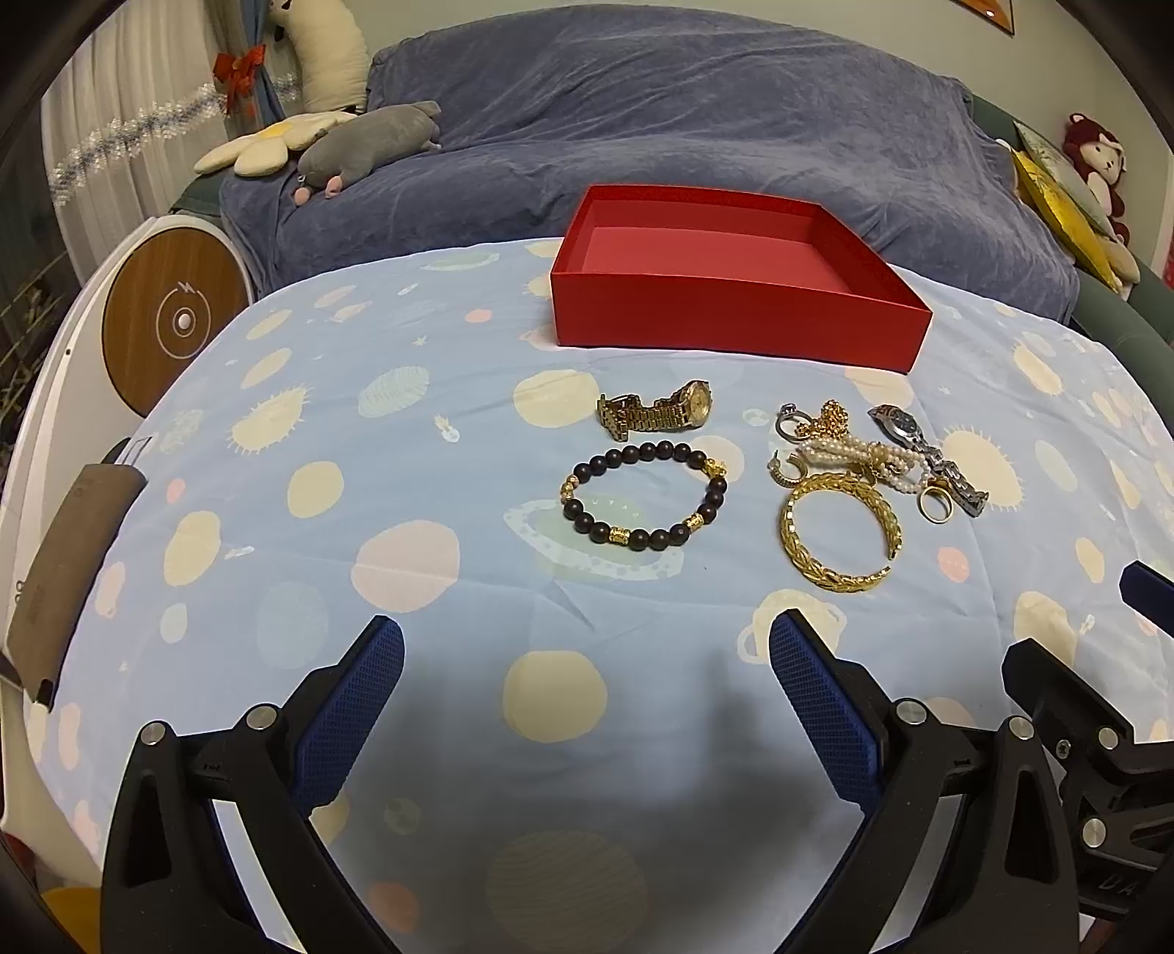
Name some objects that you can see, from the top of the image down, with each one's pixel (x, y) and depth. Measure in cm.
1. gray plush toy: [351, 150], 75.7 cm
2. red box: [635, 266], 34.5 cm
3. gold wristwatch: [690, 406], 21.1 cm
4. pearl bracelet: [890, 465], 18.7 cm
5. gold ring: [824, 577], 16.1 cm

